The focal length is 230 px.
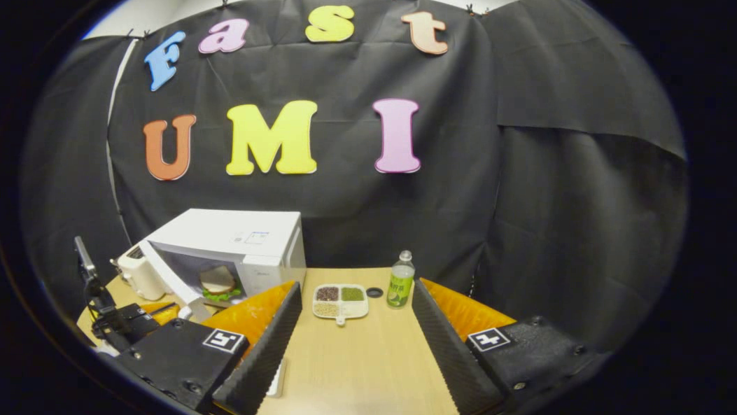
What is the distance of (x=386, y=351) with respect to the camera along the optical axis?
1.401 feet

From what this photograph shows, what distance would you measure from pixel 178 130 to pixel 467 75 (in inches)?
48.52

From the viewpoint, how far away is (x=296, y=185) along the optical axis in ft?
2.649

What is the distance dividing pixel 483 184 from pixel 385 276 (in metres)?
0.565

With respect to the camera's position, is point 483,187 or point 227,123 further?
point 483,187

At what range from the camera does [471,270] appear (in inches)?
38.31

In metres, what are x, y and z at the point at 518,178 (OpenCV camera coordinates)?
(0.589, -0.117, 0.729)

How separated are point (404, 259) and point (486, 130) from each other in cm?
68.2

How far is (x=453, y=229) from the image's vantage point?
90.5cm

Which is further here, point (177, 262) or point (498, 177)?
point (498, 177)

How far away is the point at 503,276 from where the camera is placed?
0.785 m

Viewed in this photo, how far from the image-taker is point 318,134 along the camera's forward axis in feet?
2.509

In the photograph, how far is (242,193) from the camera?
2.552 ft

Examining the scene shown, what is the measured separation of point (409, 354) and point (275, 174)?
793 millimetres

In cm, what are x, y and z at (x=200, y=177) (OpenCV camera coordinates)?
(-66.5, -13.0, 70.4)

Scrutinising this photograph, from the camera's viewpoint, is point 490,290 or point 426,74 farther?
point 490,290

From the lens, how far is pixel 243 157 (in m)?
0.735

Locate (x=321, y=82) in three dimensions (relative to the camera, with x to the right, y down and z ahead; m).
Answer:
(-0.164, -0.524, 0.700)

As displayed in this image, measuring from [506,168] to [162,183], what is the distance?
148.8 cm

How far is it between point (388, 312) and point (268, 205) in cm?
61.7

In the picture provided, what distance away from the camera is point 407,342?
456 millimetres
